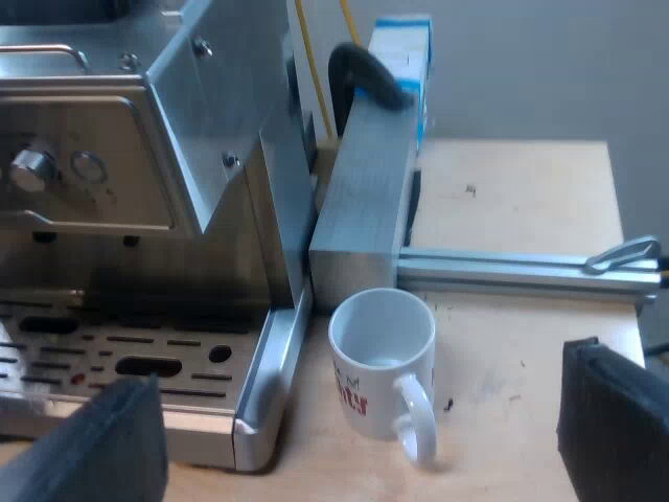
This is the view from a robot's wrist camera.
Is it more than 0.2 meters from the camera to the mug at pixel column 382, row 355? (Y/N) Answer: Y
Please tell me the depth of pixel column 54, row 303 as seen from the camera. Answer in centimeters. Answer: 58.8 centimeters
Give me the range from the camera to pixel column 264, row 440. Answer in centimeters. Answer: 49.0 centimeters
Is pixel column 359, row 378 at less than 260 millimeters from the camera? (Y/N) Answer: N
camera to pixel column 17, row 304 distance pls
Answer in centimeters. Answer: 59.2 centimeters
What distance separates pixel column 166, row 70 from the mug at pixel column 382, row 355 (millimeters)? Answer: 321 millimeters
